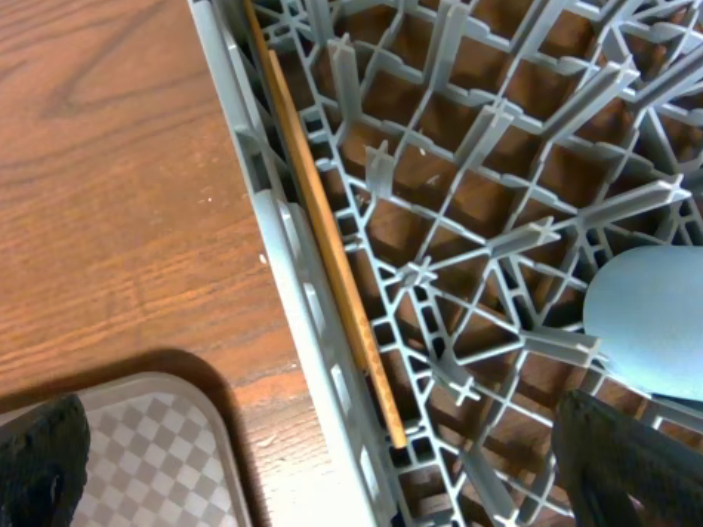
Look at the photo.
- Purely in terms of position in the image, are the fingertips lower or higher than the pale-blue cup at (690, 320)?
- Lower
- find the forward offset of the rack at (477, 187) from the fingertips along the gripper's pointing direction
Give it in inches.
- 8.3 in
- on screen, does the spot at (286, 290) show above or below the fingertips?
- Above
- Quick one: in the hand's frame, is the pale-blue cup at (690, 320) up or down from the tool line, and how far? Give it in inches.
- Down: 1.0 in
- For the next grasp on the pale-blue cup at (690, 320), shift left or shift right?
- Right
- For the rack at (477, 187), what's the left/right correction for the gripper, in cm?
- Right: 10.0 cm
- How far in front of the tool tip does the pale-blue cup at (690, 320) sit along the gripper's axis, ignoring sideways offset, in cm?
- 8.4 cm
